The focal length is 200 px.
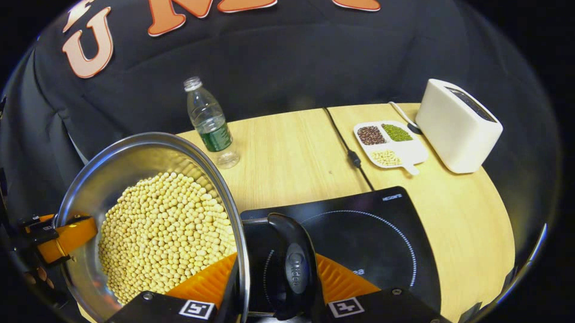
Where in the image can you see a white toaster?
(456,125)

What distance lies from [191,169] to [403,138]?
0.447m

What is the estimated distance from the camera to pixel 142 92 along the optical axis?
1.490 feet

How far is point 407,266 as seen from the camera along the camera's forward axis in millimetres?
181

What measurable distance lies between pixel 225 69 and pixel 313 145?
0.347 m

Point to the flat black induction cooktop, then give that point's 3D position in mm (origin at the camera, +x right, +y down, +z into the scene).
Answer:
[381, 238], at (129, 113, 216)

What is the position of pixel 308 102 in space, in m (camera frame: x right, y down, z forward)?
(0.071, -0.216, 0.598)

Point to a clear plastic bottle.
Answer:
(208,120)

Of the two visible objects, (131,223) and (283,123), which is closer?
(131,223)

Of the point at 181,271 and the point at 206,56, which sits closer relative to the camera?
the point at 181,271

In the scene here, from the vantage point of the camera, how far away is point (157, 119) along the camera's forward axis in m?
0.560

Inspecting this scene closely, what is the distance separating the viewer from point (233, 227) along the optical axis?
105 millimetres

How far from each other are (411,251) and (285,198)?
22.7 cm

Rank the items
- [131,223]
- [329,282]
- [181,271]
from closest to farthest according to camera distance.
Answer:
1. [329,282]
2. [181,271]
3. [131,223]

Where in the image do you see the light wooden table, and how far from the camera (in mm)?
(297, 153), 407 mm

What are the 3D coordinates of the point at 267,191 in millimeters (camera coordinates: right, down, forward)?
(-35, 60, 338)

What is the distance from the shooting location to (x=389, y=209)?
0.808 ft

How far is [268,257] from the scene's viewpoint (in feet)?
0.642

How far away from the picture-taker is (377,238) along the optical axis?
216 mm

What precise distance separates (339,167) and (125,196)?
1.185 feet

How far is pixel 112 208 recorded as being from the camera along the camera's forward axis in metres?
0.159
